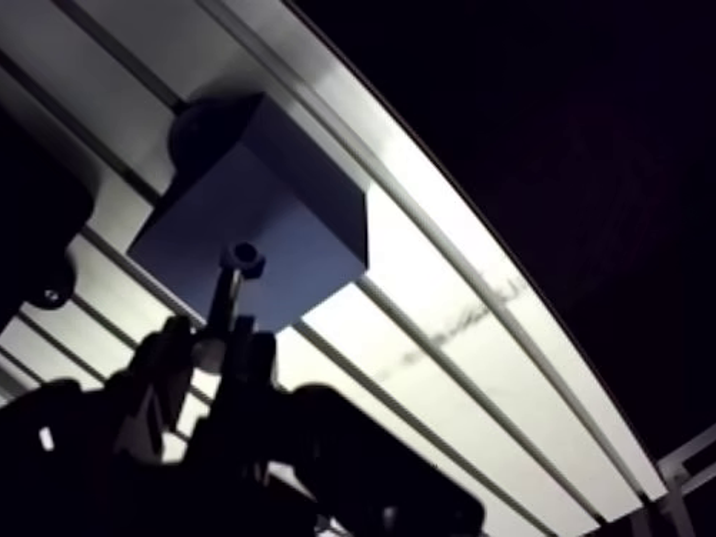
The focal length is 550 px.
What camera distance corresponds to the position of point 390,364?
0.348 meters

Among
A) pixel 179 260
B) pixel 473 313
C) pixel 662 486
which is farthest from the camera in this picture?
pixel 662 486

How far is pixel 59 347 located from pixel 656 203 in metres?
1.347

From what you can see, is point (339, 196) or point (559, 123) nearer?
point (339, 196)

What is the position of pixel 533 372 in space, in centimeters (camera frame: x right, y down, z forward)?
(12.0, 6.9, 35.3)

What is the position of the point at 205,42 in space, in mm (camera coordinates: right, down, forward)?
(-71, -108, 237)

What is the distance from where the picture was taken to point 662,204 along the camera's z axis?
4.096 feet

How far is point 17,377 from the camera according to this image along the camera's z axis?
1.202 ft

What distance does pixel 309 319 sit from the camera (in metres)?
0.327

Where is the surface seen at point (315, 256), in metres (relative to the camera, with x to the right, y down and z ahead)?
(-0.017, -0.005, 0.221)

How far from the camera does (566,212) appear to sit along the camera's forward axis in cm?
126.0

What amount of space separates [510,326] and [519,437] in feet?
0.381

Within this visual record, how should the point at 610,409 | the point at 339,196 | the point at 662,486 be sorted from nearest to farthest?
1. the point at 339,196
2. the point at 610,409
3. the point at 662,486

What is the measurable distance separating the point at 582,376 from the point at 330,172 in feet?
0.761

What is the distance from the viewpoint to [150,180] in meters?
0.277

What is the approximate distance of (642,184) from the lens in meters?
1.217

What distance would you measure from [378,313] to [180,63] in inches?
7.05

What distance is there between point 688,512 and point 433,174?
275.4cm

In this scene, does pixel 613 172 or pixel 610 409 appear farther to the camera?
pixel 613 172

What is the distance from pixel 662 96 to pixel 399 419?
1.113 m

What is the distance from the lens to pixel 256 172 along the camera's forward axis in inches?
7.93

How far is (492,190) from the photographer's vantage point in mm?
1230

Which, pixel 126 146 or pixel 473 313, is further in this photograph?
pixel 473 313
